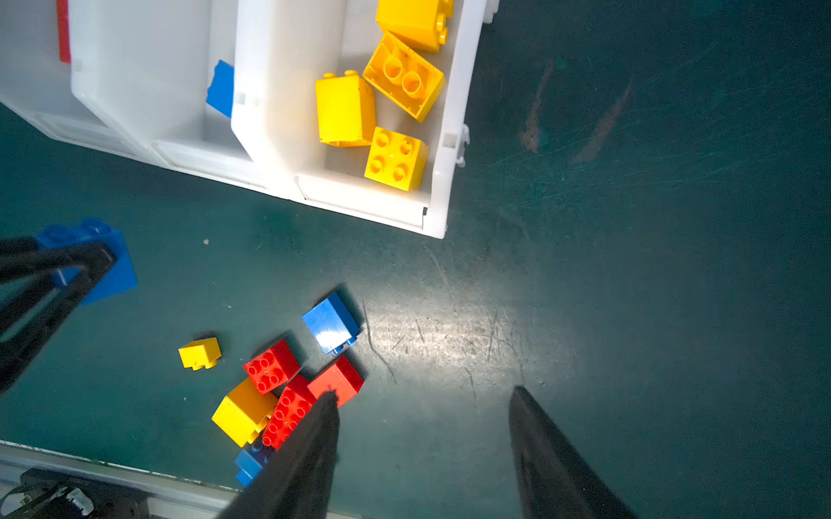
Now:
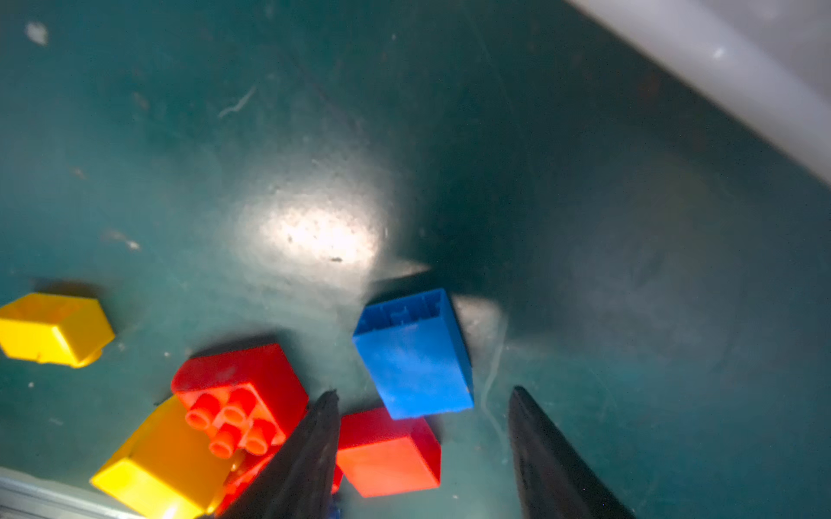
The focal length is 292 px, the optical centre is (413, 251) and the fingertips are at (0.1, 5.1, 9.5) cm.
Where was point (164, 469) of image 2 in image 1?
[240, 402]
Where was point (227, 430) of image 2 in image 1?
[263, 376]
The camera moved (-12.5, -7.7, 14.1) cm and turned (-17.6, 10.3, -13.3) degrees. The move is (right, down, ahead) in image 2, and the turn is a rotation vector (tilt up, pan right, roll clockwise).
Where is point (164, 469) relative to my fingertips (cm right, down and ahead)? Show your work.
Same point in image 1: (240, 402)
Lens distortion: small
Corrected for the turn = (240, 402) rotated by (17.6, -10.3, 13.3) degrees = (158, 264)
Parallax in y = 264 − 469 = -205 px
Pixels from centre = 264 − 251 = 13 px
Depth = (focal length × move down − pixels from centre × move ahead) / parallax = (292 × (-7.7) − 13 × 14.1) / (-205) = (-2248.4 − 183.3) / (-205) = -2431.7 / (-205) = 11.9 cm
Right of the camera ≈ -10.2 cm
Down from the camera ≈ 8.3 cm
From the fingertips = (right, down, depth) − fingertips = (-10.2, 8.3, 11.9) − (0.1, 5.1, 9.5) = (-10.3, 3.2, 2.4) cm
Between the fingers? no
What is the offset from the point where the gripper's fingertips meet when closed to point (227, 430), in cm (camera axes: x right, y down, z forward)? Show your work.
Same point in image 1: (263, 376)
Lens distortion: small
Corrected for the turn = (263, 376) rotated by (17.6, -10.3, 13.3) degrees = (185, 244)
Parallax in y = 244 − 430 = -186 px
Pixels from centre = 244 − 251 = -7 px
Depth = (focal length × move down − pixels from centre × move ahead) / parallax = (292 × (-7.7) − (-7) × 14.1) / (-186) = (-2248.4 − (-98.7)) / (-186) = -2149.7 / (-186) = 11.6 cm
Right of the camera ≈ -7.5 cm
Down from the camera ≈ 6.7 cm
From the fingertips = (right, down, depth) − fingertips = (-7.5, 6.7, 11.6) − (0.1, 5.1, 9.5) = (-7.6, 1.6, 2.1) cm
Between the fingers? no
